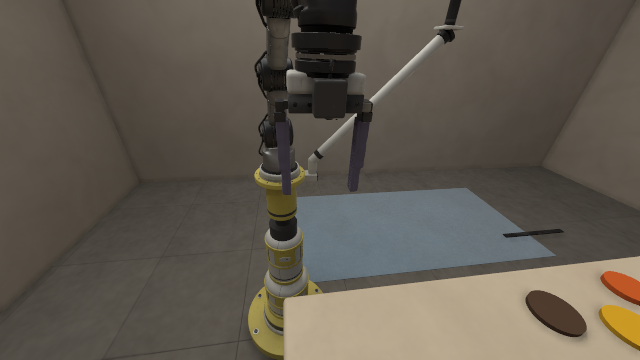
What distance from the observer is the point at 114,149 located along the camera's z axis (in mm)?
2028

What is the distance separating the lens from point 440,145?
8.697 feet

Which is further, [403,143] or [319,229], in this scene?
[403,143]

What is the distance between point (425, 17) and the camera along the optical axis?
6.489ft

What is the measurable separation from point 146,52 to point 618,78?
175.50 inches

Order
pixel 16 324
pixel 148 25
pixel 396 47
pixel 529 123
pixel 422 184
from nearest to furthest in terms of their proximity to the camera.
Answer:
pixel 16 324
pixel 148 25
pixel 396 47
pixel 422 184
pixel 529 123

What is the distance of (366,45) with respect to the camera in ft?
6.626

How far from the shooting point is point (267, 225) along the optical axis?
1847mm

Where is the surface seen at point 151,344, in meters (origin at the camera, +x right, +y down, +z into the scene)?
(-0.812, 0.793, 1.089)

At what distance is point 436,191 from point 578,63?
2.031 meters

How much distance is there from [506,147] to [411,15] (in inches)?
79.53

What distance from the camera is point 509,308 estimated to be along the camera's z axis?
1.888 ft

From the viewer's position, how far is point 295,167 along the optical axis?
776 millimetres

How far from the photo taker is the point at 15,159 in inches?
50.58

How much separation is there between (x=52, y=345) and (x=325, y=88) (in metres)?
1.769

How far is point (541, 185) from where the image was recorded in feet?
8.443

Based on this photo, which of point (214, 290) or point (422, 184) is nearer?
point (214, 290)

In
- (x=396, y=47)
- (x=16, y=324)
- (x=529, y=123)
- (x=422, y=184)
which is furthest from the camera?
(x=529, y=123)

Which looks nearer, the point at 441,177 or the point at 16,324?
the point at 16,324

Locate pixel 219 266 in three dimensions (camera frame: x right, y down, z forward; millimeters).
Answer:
(-662, 570, 1488)

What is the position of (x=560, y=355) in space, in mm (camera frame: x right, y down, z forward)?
(519, 379, 488)

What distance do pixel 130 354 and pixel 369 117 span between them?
4.963ft

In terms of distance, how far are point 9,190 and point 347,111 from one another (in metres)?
2.021
